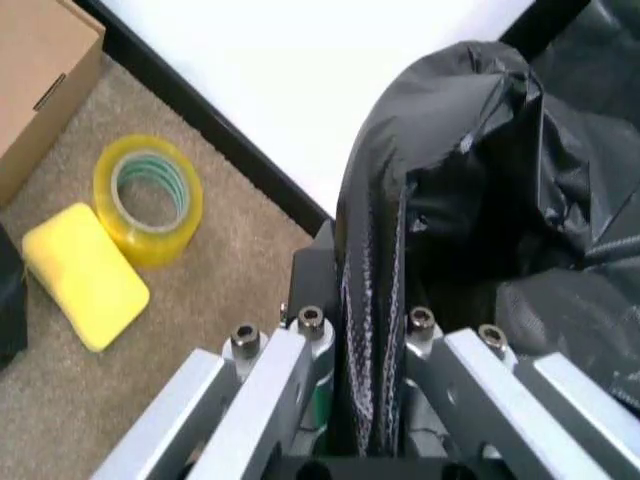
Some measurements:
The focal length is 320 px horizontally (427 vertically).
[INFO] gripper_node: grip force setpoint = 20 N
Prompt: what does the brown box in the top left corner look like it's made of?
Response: It looks like it's made of cardboard.

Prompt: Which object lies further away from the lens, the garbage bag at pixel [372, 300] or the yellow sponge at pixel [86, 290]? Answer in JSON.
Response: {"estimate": "yellow sponge"}

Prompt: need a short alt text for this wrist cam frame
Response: A gripper holds crumpled black plastic-like material above a carpet with a tape roll, a yellow sponge-like block and a brown box nearby.

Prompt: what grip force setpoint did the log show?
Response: The log shows a grip force setpoint of 20 N.

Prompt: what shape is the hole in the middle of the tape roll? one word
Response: Round

